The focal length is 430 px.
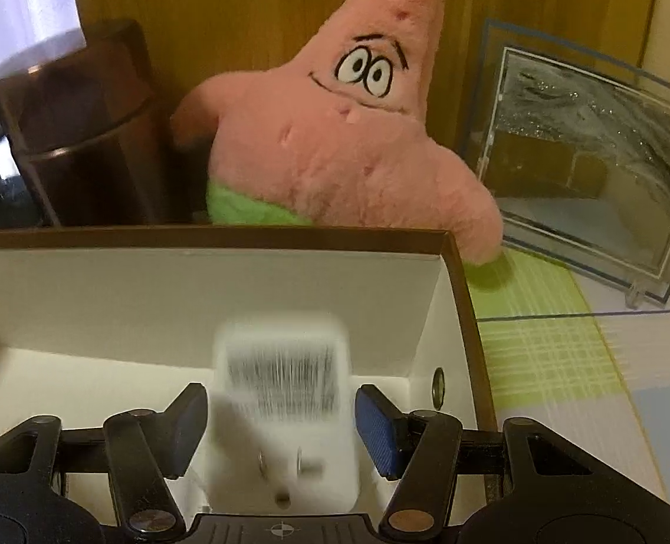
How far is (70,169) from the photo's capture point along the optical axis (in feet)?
0.748

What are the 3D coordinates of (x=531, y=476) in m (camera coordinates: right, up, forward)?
(0.036, -0.035, 0.067)

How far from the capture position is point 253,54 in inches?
11.80

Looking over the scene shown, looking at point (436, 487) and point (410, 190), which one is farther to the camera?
point (410, 190)

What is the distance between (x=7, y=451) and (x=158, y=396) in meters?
0.201

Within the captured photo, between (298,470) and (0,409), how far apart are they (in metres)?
0.251

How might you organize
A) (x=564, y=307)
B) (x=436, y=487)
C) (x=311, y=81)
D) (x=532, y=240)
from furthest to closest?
1. (x=532, y=240)
2. (x=564, y=307)
3. (x=311, y=81)
4. (x=436, y=487)

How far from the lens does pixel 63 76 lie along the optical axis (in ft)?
0.639

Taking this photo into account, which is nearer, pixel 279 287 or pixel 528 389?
pixel 279 287

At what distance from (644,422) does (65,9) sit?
1.391 metres

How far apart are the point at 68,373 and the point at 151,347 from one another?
74mm

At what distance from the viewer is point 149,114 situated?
248 millimetres

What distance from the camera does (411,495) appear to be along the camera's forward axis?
65 millimetres

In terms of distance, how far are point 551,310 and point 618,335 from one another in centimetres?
6.4

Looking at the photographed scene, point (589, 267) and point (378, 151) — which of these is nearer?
point (378, 151)

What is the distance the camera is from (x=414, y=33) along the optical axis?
0.822ft

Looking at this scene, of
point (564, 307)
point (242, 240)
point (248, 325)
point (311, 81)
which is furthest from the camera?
point (564, 307)

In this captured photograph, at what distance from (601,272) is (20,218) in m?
0.466

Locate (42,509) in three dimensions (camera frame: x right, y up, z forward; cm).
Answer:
(-4.3, -3.6, 4.8)

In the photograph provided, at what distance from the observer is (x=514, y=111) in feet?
1.022

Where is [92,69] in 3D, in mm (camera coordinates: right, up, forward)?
(-131, 116, 201)

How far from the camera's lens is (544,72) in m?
0.290

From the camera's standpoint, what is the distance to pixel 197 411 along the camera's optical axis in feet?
0.383
